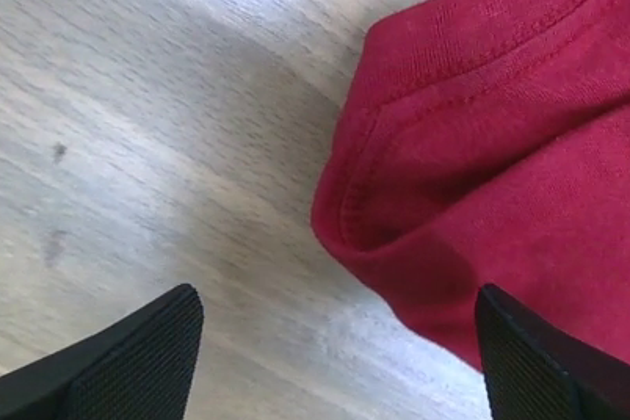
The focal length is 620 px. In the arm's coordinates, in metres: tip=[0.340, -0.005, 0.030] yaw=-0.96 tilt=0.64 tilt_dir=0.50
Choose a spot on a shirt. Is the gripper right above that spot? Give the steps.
Shirt: pixel (607, 154)
Where the gripper would land: (332, 265)
Error right in the picture ~ 0.071 m
Error up in the picture ~ 0.031 m
Picture right, in the arm's axes = (cos(yaw), sin(yaw)) = (cos(-0.96), sin(-0.96)) = (0.574, -0.819)
Picture up, in the arm's axes = (-sin(yaw), cos(yaw)) = (0.819, 0.574)
Move = error right * picture right + error up * picture up = 0.071 * (0.574, -0.819) + 0.031 * (0.819, 0.574) = (0.066, -0.040) m
New position = tip + move = (0.340, -0.005) + (0.066, -0.040) = (0.406, -0.045) m
Distance to move = sqrt(0.066**2 + (-0.040)**2) = 0.077 m
Lined up (within 0.02 m)? 0.077 >= 0.02, so no
